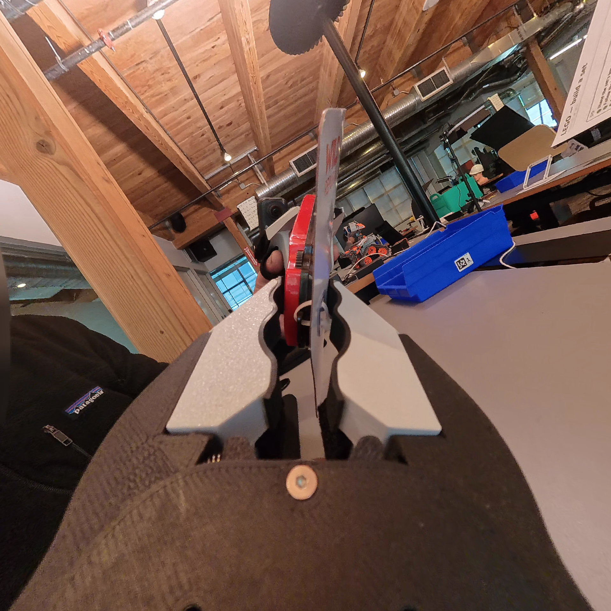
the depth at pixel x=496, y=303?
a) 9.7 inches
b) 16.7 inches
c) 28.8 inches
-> b) 16.7 inches
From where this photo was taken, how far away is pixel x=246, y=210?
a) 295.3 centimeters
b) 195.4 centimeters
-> a) 295.3 centimeters
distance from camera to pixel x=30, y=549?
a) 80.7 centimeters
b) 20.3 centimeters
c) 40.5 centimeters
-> b) 20.3 centimeters
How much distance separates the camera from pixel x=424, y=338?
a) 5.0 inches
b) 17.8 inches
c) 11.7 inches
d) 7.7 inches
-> b) 17.8 inches
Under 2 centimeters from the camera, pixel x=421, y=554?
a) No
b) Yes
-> a) No
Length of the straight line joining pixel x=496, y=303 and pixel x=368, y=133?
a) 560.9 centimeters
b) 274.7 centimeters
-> a) 560.9 centimeters
